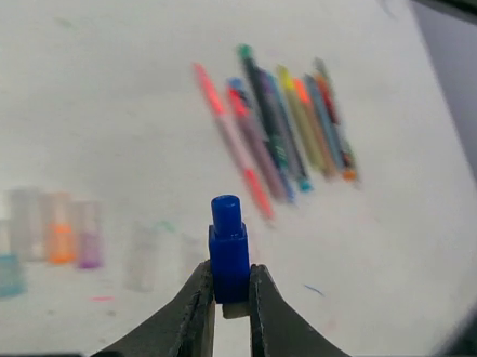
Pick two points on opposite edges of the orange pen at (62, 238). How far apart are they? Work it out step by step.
True span ≈ 4.1 cm
Endpoints: (62, 193), (62, 263)
Span in the image = 263 - 193 = 70 px
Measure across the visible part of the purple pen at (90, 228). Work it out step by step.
True span ≈ 4.0 cm
Endpoints: (90, 201), (90, 268)
Span in the image = 268 - 201 = 67 px
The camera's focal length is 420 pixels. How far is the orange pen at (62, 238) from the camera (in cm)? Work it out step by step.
Distance from the camera = focal length * true span / span in the image = 420 * 4.1 / 70 = 24.6 cm
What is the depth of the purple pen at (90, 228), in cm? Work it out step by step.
Distance from the camera = focal length * true span / span in the image = 420 * 4.0 / 67 = 25.1 cm
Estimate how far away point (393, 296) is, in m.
0.440
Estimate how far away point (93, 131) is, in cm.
26.6
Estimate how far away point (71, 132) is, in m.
0.257
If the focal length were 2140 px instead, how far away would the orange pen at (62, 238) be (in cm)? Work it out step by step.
Distance from the camera = focal length * true span / span in the image = 2140 * 4.1 / 70 = 125.3 cm
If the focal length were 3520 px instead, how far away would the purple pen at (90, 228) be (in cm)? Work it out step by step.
Distance from the camera = focal length * true span / span in the image = 3520 * 4.0 / 67 = 210.1 cm
